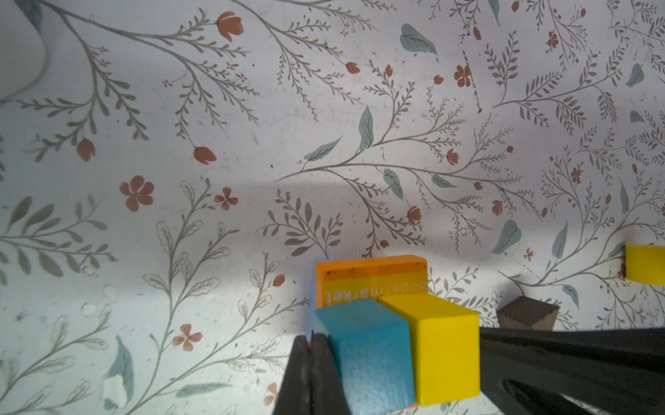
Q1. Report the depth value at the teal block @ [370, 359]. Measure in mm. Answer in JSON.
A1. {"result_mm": 87}

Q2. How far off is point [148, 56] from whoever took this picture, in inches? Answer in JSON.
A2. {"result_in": 5.0}

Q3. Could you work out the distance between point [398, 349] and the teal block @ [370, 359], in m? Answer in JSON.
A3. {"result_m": 0.011}

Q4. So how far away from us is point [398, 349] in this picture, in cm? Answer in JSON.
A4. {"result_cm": 9.1}

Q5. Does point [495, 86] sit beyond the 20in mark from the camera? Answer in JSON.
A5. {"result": false}

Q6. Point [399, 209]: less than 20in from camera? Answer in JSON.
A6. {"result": true}

